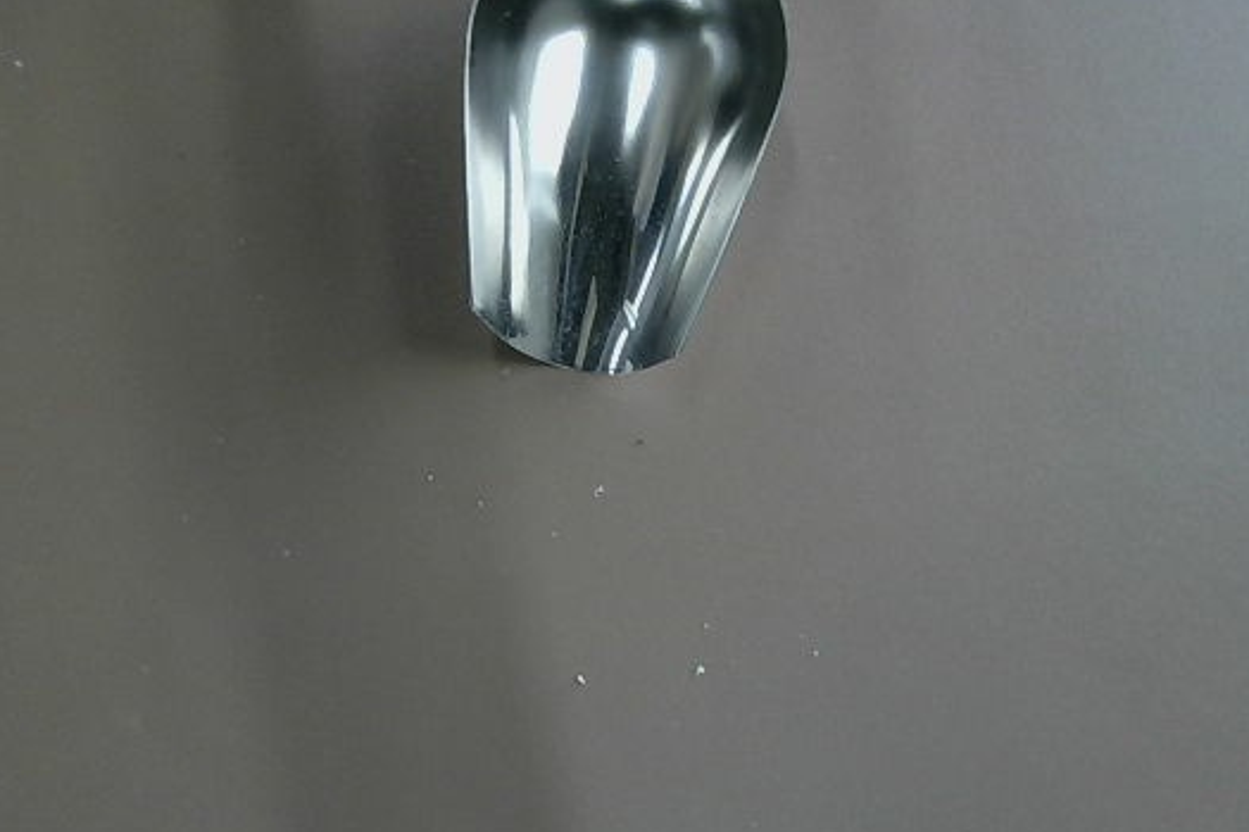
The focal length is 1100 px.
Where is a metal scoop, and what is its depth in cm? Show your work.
Location: (617, 160)
Edges: (465, 78), (783, 78)
Size in the image = 783 − 465 = 318 px
True size ≈ 9.6 cm
Distance = focal length × true size / size in the image = 1100 × 9.6 / 318 = 33.2 cm
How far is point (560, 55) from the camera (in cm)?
34.1
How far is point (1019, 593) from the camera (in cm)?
35.9
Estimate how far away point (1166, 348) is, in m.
0.360
